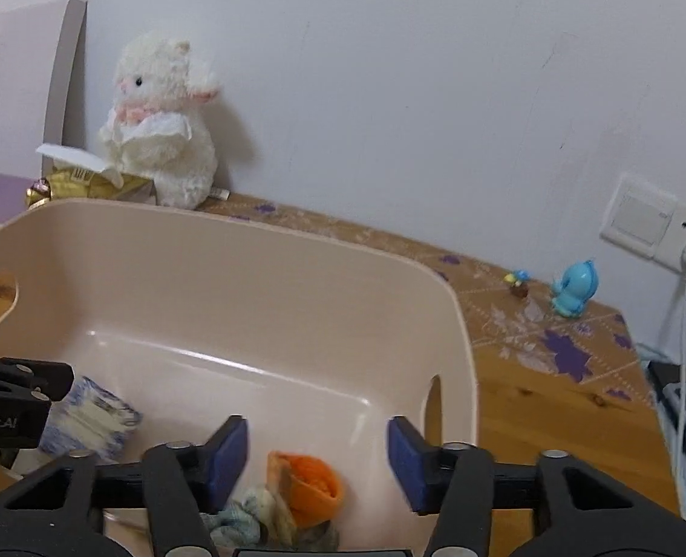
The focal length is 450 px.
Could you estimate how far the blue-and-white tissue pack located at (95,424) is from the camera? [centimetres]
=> It's 22.7 centimetres away.
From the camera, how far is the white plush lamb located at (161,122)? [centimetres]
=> The depth is 47.8 centimetres.
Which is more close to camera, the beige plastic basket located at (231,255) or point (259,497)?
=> Point (259,497) is closer to the camera.
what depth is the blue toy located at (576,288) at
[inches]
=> Roughly 19.1 inches from the viewpoint.
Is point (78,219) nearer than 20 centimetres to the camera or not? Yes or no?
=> no
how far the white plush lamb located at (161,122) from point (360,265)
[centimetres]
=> Close to 34.1 centimetres.
